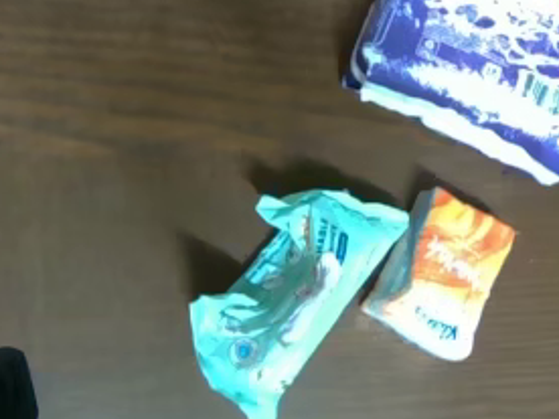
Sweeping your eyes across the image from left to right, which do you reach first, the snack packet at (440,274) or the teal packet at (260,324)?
the teal packet
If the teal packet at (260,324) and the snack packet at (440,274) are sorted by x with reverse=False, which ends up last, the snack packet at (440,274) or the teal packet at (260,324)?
the snack packet
